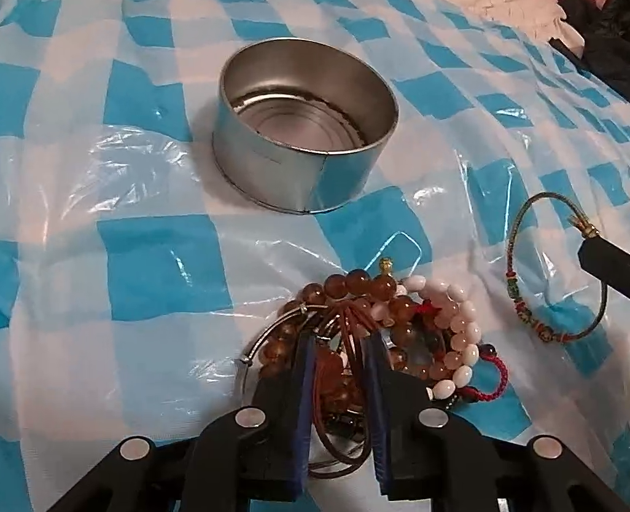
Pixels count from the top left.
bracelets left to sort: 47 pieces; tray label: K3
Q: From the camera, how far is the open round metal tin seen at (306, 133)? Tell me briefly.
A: Roughly 8.7 inches.
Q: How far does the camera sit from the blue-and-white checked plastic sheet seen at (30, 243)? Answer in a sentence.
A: It's 5.5 inches away.
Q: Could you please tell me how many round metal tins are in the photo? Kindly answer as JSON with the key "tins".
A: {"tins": 1}
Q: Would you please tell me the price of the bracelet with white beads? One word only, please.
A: Unknown
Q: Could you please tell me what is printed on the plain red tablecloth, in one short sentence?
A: I'm afraid the tablecloth is actually blue and white with a checked pattern.
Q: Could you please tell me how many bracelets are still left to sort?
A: 47 pieces are left.
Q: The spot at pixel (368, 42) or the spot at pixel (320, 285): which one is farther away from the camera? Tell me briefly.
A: The spot at pixel (368, 42).
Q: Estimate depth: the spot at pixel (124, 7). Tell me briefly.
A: Maybe 9.5 inches.
